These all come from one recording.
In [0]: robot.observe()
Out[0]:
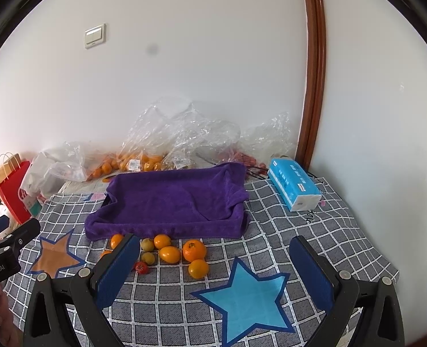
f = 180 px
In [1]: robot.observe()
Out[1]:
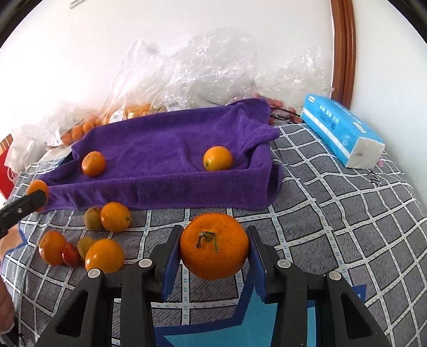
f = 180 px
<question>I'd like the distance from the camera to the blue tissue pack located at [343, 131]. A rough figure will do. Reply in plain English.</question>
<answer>Measured from the camera, the blue tissue pack located at [343, 131] is 199 millimetres away.</answer>
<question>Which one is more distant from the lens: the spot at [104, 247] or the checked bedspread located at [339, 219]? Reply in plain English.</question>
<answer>In terms of distance to the camera, between the spot at [104, 247] and the checked bedspread located at [339, 219] the larger belongs to the checked bedspread located at [339, 219].</answer>
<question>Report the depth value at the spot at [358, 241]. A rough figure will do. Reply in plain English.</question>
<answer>The estimated depth of the spot at [358, 241] from the camera is 118 millimetres.</answer>
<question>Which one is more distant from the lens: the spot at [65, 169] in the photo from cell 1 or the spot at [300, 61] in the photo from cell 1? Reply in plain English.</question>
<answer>From the camera's viewpoint, the farther of the spot at [65, 169] in the photo from cell 1 and the spot at [300, 61] in the photo from cell 1 is the spot at [300, 61] in the photo from cell 1.</answer>
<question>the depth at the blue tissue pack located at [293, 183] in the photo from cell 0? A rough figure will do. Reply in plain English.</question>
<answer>The depth of the blue tissue pack located at [293, 183] in the photo from cell 0 is 393 millimetres.</answer>
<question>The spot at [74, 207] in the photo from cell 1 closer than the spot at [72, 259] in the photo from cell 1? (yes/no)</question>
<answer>No</answer>
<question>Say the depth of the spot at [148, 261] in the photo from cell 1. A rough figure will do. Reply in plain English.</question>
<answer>The distance from the camera to the spot at [148, 261] in the photo from cell 1 is 70 millimetres.</answer>
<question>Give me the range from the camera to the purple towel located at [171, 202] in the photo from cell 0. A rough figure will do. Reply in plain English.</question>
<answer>The range from the camera to the purple towel located at [171, 202] in the photo from cell 0 is 428 millimetres.</answer>
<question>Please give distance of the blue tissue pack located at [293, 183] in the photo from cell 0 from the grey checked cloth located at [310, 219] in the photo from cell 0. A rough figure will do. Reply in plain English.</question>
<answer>In the real scene, the blue tissue pack located at [293, 183] in the photo from cell 0 and the grey checked cloth located at [310, 219] in the photo from cell 0 are separated by 97 millimetres, point to point.</answer>
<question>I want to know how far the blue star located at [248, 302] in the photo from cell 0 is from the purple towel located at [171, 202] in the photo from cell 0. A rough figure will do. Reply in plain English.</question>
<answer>The blue star located at [248, 302] in the photo from cell 0 and the purple towel located at [171, 202] in the photo from cell 0 are 294 millimetres apart.</answer>
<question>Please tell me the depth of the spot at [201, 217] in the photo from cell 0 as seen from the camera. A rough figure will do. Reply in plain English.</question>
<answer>The estimated depth of the spot at [201, 217] in the photo from cell 0 from the camera is 378 millimetres.</answer>
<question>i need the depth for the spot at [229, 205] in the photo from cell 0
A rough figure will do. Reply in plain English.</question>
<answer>Measured from the camera, the spot at [229, 205] in the photo from cell 0 is 378 millimetres away.</answer>
